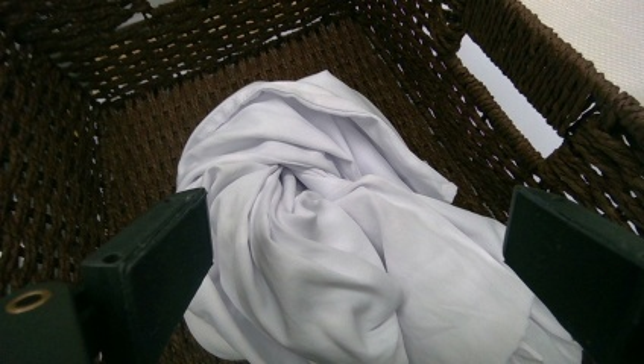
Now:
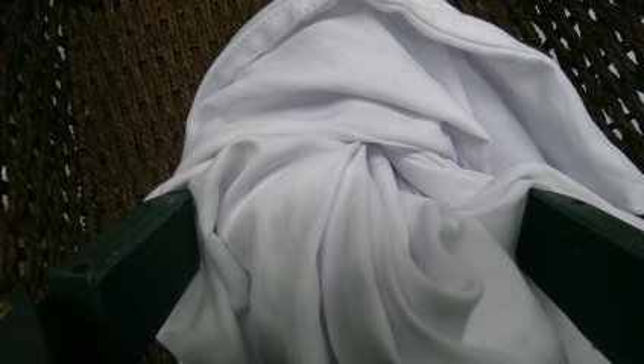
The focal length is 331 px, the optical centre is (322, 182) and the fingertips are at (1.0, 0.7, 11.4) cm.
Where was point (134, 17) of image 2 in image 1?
[145, 111]
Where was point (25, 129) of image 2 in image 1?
[75, 190]
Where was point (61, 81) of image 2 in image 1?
[96, 158]
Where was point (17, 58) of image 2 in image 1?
[70, 146]
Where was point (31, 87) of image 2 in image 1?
[78, 163]
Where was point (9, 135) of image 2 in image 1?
[65, 193]
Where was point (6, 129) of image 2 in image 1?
[64, 190]
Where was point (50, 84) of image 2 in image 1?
[89, 161]
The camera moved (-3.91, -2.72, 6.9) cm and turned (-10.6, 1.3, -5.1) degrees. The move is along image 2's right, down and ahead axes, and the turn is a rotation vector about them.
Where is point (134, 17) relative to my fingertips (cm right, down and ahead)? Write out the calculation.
Match in image 1: (145, 111)
Lens distortion: small
Corrected for the turn = (145, 111) rotated by (10.6, -1.3, 5.1) degrees = (134, 25)
Disparity in y = 25 - 17 = 8 px, too small to triangulate
Depth by eye ≈ 20.1 cm
Right of the camera ≈ -11.6 cm
Down from the camera ≈ -10.2 cm
Offset = (right, down, depth) - fingertips = (-11.6, -10.2, 20.1) - (1.0, 0.7, 11.4) = (-12.6, -10.9, 8.7) cm
Between the fingers? no
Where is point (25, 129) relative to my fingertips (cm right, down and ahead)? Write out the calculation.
Match in image 1: (75, 190)
Lens distortion: small
Corrected for the turn = (75, 190) rotated by (10.6, -1.3, 5.1) degrees = (61, 105)
Disparity in x = 61 - 25 = 36 px
Pixels from centre = 61 - 322 = -261 px
Depth = (focal length * move right - pixels from centre * move ahead) / disparity = (331 * (-3.91) - (-261) * 6.9) / 36 = (-1294.21 - (-1800.9)) / 36 = 506.69 / 36 = 14.1 cm
Right of the camera ≈ -12.8 cm
Down from the camera ≈ -2.3 cm
Offset = (right, down, depth) - fingertips = (-12.8, -2.3, 14.1) - (1.0, 0.7, 11.4) = (-13.8, -3.0, 2.7) cm
Between the fingers? no
